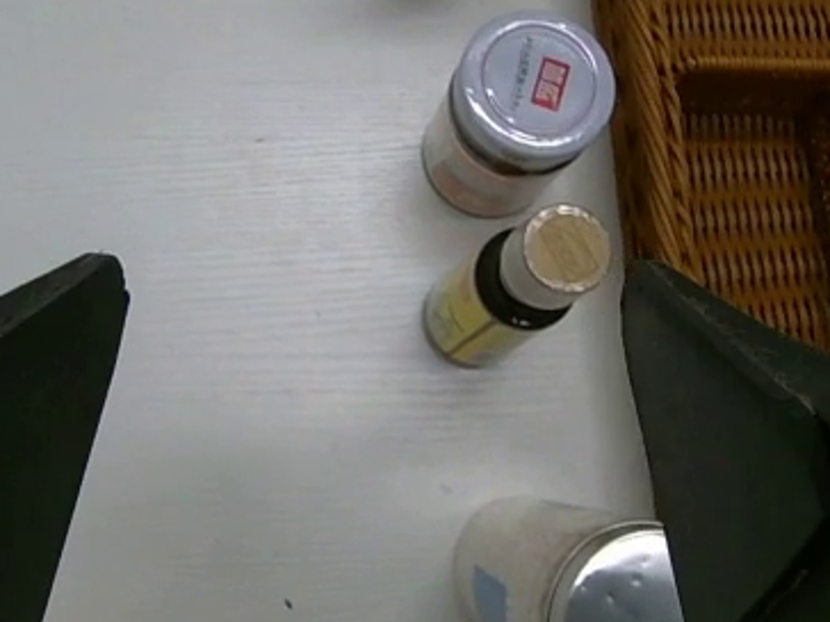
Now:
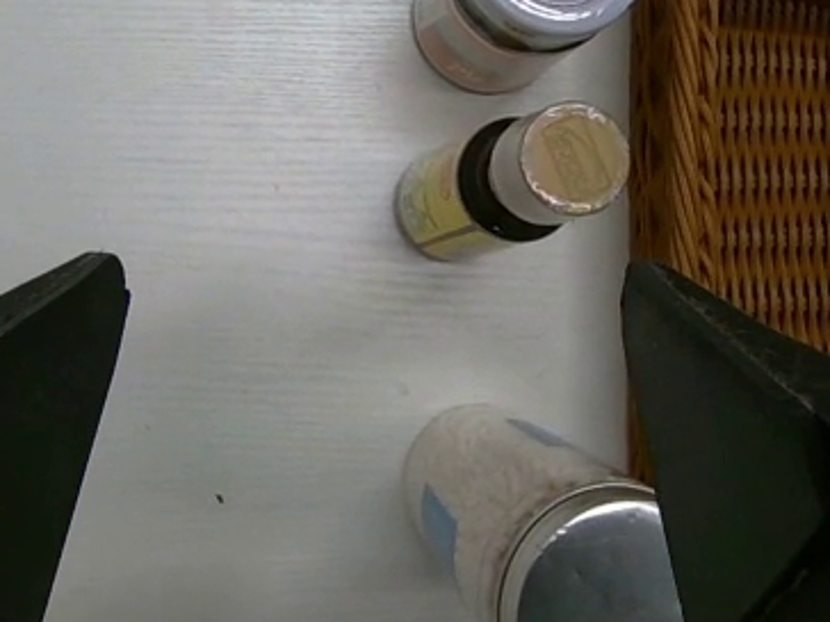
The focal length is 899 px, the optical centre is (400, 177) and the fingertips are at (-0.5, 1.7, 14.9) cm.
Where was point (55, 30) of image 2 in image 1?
[120, 195]
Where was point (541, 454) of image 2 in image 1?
[571, 515]
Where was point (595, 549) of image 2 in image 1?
[622, 575]
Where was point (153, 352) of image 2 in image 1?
[219, 473]
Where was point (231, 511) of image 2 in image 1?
[300, 615]
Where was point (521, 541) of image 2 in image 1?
[559, 580]
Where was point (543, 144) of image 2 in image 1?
[541, 240]
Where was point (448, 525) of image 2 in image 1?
[497, 591]
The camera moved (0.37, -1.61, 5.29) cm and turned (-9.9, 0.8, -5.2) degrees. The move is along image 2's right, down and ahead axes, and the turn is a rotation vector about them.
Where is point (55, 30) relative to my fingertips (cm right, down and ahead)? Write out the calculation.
Match in image 1: (120, 195)
Lens distortion: small
Corrected for the turn = (120, 195) rotated by (9.9, -0.8, 5.2) degrees = (109, 12)
Shift in x = 109 - 55 = 54 px
Pixels from centre = 109 - 400 = -291 px
Depth = (focal length × move right - pixels from centre × move ahead) / shift = (899 × 0.37 - (-291) × 5.29) / 54 = (332.63 - (-1539.39)) / 54 = 1872.02 / 54 = 34.7 cm
Right of the camera = (x - centre x) × depth / focal length = (55 - 400) × 34.7 / 899 = -13.3 cm
Down from the camera = (y - centre y) × depth / focal length = (30 - 177) × 34.7 / 899 = -5.7 cm
Offset = (right, down, depth) - fingertips = (-13.3, -5.7, 34.7) - (-0.5, 1.7, 14.9) = (-12.8, -7.4, 19.8) cm
If I closed now, would that point be between the fingertips? no
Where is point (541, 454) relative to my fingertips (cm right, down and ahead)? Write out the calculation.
Match in image 1: (571, 515)
Lens distortion: small
Corrected for the turn = (571, 515) rotated by (9.9, -0.8, 5.2) degrees = (527, 359)
Shift in y = 359 - 454 = -95 px
Pixels from centre = 359 - 177 = 182 px
Depth = (focal length × move down - pixels from centre × move ahead) / shift = (899 × (-1.61) - 182 × 5.29) / (-95) = (-1447.39 - 962.78) / (-95) = -2410.17 / (-95) = 25.4 cm
Right of the camera = (x - centre x) × depth / focal length = (541 - 400) × 25.4 / 899 = 4.0 cm
Down from the camera = (y - centre y) × depth / focal length = (454 - 177) × 25.4 / 899 = 7.8 cm
Offset = (right, down, depth) - fingertips = (4.0, 7.8, 25.4) - (-0.5, 1.7, 14.9) = (4.5, 6.1, 10.5) cm
If I closed now, would that point be between the fingertips? no
